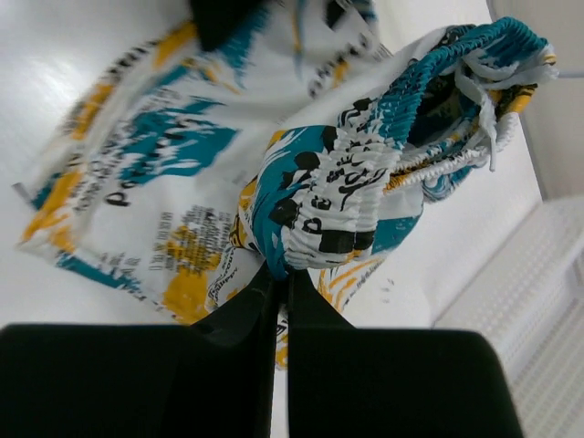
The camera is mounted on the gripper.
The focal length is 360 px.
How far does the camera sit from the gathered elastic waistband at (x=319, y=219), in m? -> I'd say 0.112 m.
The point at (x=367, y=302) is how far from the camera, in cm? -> Close to 39.2 cm.
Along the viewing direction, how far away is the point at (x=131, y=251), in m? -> It's roughly 0.272 m from the lens.
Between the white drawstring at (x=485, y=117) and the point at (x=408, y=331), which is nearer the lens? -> The point at (x=408, y=331) is closer.
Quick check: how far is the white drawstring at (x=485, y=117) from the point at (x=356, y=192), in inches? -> ~2.4 in
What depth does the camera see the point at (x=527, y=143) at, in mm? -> Roughly 498 mm from the viewpoint.
